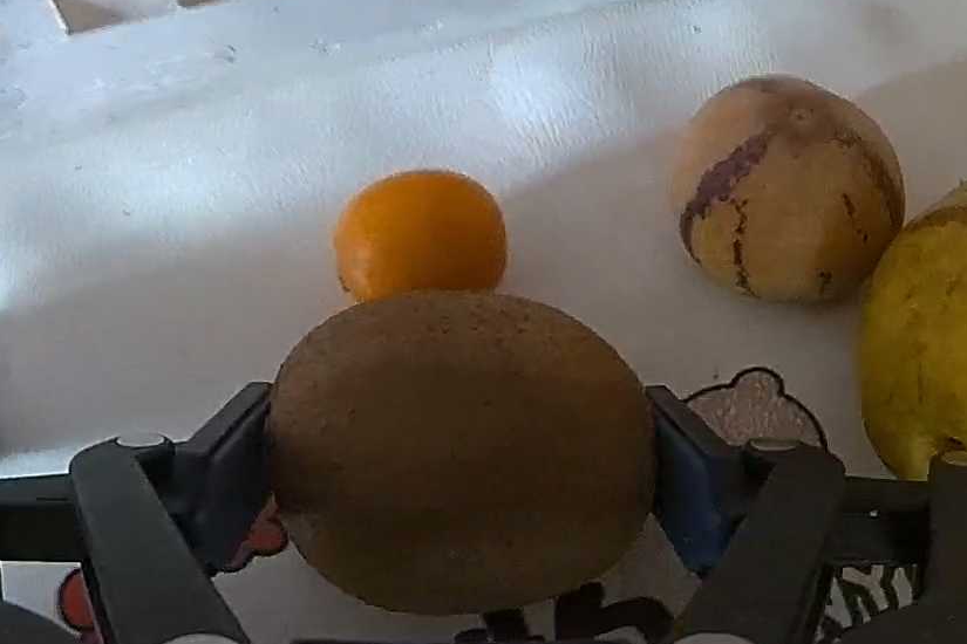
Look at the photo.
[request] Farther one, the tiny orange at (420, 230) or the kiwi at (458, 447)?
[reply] The tiny orange
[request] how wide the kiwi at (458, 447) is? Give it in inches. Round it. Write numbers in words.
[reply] Two inches
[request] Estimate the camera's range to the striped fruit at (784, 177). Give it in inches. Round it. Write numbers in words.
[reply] Six inches
